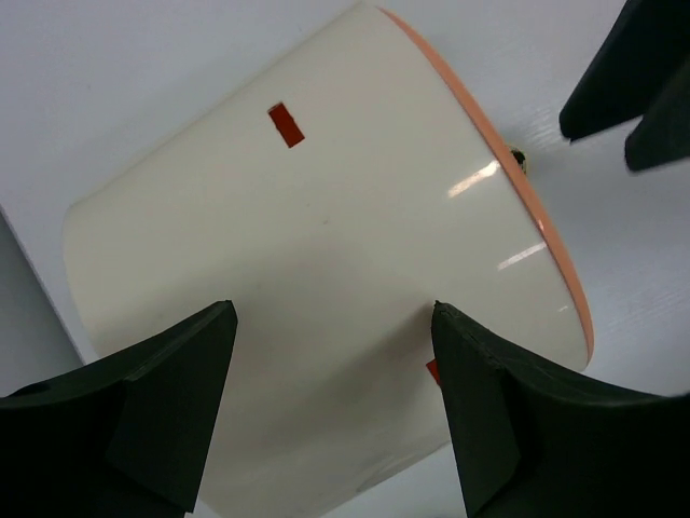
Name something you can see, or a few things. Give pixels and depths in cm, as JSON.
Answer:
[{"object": "drum wall", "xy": [325, 239], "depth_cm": 15.1}]

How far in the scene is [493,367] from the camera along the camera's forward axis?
0.090 meters

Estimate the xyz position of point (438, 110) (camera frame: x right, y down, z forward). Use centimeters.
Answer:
(3.2, -5.3, 14.9)

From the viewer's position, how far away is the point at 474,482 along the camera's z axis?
0.104m

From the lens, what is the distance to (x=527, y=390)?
2.92 inches

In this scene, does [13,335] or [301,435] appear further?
[13,335]

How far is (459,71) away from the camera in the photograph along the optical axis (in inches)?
15.39

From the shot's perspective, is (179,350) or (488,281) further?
(488,281)

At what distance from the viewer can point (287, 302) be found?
5.99 inches

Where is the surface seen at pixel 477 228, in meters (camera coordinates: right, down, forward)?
(0.045, -0.011, 0.149)

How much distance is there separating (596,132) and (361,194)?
113 millimetres

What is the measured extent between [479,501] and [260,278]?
3.79 inches

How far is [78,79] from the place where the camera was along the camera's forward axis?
400 mm

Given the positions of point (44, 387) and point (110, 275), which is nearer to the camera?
point (44, 387)

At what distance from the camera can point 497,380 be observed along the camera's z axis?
8.7 centimetres

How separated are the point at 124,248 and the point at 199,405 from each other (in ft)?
0.256

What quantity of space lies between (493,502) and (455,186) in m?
0.098

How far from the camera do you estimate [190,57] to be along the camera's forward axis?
15.62 inches
